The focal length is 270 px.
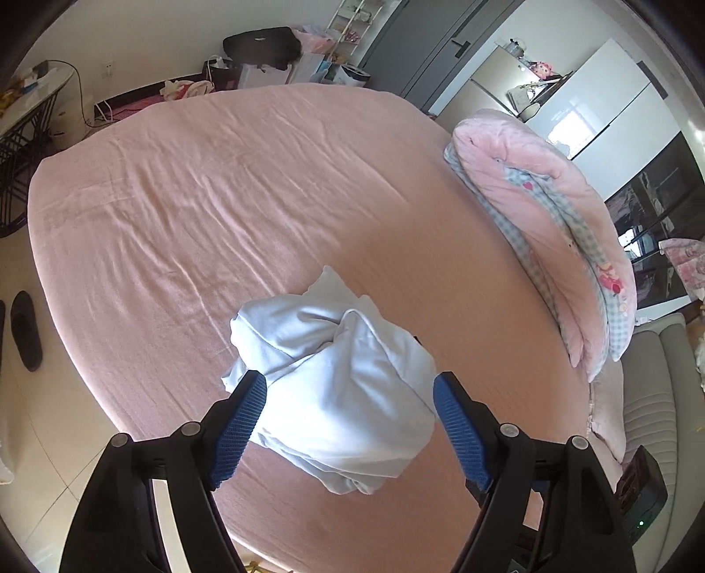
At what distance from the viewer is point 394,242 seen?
45.6 cm

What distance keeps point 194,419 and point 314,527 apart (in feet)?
0.535

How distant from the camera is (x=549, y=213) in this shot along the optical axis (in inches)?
21.97

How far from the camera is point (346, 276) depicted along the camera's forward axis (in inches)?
14.60

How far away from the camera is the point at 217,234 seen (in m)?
0.304

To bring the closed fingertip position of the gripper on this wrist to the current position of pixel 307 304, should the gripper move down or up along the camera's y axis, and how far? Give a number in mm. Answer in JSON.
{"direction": "up", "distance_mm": 32}

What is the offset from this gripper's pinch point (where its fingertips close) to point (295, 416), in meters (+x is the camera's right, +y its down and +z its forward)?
(-0.034, 0.040, 0.032)

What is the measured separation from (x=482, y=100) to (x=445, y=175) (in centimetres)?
135.0

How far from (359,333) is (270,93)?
67.4 cm

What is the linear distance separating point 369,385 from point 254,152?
419 millimetres

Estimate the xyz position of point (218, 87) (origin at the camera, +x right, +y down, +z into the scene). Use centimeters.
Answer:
(-73.6, -120.3, 104.1)

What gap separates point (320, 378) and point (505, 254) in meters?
0.729

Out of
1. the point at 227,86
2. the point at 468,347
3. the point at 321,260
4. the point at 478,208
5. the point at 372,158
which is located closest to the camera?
the point at 321,260

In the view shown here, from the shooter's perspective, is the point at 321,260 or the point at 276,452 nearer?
the point at 276,452

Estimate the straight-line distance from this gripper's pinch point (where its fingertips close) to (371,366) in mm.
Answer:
64

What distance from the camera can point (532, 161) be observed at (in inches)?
20.52

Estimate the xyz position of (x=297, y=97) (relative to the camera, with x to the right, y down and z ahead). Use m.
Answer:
(-0.136, -0.538, 0.560)

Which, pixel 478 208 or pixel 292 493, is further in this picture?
pixel 478 208

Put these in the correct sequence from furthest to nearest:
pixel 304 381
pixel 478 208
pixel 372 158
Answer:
1. pixel 478 208
2. pixel 372 158
3. pixel 304 381

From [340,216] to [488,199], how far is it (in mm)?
486

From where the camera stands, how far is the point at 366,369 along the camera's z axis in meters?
0.188

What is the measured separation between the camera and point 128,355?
7.76 inches

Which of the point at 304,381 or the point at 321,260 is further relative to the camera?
the point at 321,260

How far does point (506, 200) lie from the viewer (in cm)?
60.5

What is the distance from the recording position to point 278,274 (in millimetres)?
322

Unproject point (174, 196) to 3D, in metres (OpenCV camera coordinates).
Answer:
(-0.236, -0.142, 0.293)

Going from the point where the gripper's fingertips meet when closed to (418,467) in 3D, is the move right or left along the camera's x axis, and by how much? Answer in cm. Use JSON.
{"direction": "right", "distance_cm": 8.9}
